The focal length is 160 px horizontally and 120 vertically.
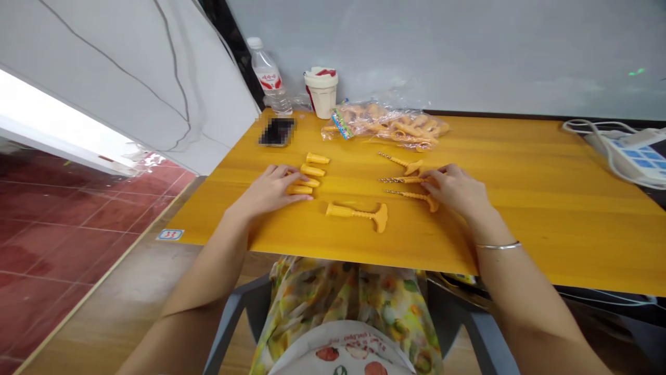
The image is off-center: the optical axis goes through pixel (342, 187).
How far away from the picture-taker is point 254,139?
1.566 feet

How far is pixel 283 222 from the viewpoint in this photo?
319mm

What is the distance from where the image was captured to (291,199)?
303mm

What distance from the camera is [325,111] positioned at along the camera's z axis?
1.669ft

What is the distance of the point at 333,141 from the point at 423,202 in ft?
1.057

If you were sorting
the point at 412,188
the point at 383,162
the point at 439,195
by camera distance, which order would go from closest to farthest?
the point at 439,195
the point at 412,188
the point at 383,162

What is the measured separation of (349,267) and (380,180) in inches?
13.78

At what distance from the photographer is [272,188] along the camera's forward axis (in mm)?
274

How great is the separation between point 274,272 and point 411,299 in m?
0.405

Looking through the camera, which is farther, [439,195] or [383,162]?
[383,162]

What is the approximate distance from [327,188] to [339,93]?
435 millimetres

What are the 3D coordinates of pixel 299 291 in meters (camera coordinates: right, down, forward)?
(-0.109, 0.349, 0.415)

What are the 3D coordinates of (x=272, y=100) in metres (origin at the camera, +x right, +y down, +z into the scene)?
(-0.218, -0.352, 0.509)

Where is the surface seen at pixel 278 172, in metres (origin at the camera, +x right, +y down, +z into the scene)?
(-0.119, -0.033, 0.303)

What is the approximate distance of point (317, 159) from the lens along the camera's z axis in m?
0.406

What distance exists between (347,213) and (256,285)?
40.4 cm

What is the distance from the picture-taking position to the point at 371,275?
1.469ft

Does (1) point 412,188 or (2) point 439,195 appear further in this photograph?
(1) point 412,188

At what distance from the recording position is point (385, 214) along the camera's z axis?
32.6 cm

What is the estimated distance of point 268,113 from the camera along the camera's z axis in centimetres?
56.6

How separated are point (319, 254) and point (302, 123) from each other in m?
0.496

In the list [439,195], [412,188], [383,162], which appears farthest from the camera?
[383,162]
